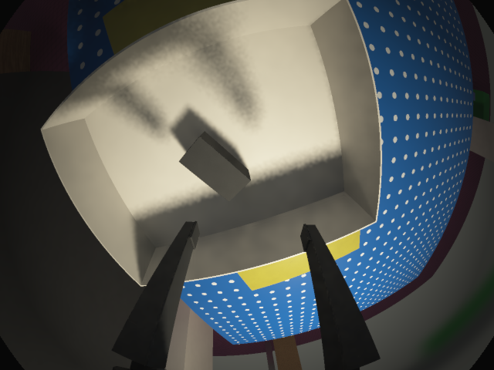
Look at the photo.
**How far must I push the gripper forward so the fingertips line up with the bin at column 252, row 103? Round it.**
About 10 cm along the axis.

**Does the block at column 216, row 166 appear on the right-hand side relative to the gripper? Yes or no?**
no

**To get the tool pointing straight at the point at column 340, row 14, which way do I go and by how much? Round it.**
8 cm right and 19 cm up should do it.

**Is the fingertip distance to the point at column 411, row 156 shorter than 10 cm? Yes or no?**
no

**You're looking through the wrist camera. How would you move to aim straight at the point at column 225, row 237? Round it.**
Go 3 cm left and 8 cm down.

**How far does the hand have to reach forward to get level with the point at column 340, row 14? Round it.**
Something like 6 cm.

